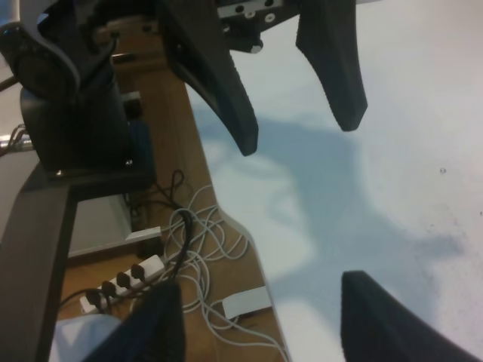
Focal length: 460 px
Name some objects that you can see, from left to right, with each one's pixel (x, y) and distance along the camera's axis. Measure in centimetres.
1. black power plug: [93, 297], 131.0 cm
2. black power plug: [109, 289], 131.8 cm
3. black power plug: [123, 280], 132.9 cm
4. black power plug: [137, 271], 134.7 cm
5. white power strip: [153, 266], 137.1 cm
6. white cable: [195, 268], 137.2 cm
7. white power adapter: [244, 302], 127.8 cm

